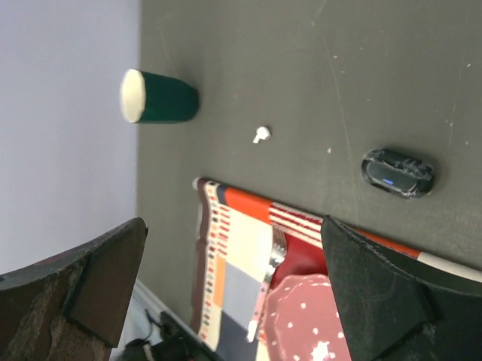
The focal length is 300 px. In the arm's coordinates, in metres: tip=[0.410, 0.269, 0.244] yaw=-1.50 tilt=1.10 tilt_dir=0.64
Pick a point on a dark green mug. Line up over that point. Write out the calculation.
Dark green mug: pixel (153, 98)
Where the gripper would land: (393, 200)
Error right in the picture ~ -0.312 m
Error up in the picture ~ 0.141 m
Picture right, in the arm's axes = (cos(yaw), sin(yaw)) = (cos(-1.50), sin(-1.50)) = (0.071, -0.997)
Picture up, in the arm's axes = (-sin(yaw), cos(yaw)) = (0.997, 0.071)
Move = error right * picture right + error up * picture up = -0.312 * (0.071, -0.997) + 0.141 * (0.997, 0.071) = (0.118, 0.321) m
Target = tip + move = (0.410, 0.269) + (0.118, 0.321) = (0.528, 0.590) m
Distance to move = sqrt(0.118**2 + 0.321**2) = 0.342 m
Lined up before the move (within 0.02 m)? 0.342 >= 0.02, so no
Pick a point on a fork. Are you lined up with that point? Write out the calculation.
Fork: pixel (279, 248)
Where the gripper would land: (393, 200)
Error right in the picture ~ -0.149 m
Error up in the picture ~ -0.077 m
Picture right, in the arm's axes = (cos(yaw), sin(yaw)) = (cos(-1.50), sin(-1.50)) = (0.071, -0.997)
Picture up, in the arm's axes = (-sin(yaw), cos(yaw)) = (0.997, 0.071)
Move = error right * picture right + error up * picture up = -0.149 * (0.071, -0.997) + (-0.077) * (0.997, 0.071) = (-0.087, 0.143) m
Target = tip + move = (0.410, 0.269) + (-0.087, 0.143) = (0.323, 0.412) m
Distance to move = sqrt((-0.087)**2 + 0.143**2) = 0.167 m
Lined up (within 0.02 m)? 0.167 >= 0.02, so no
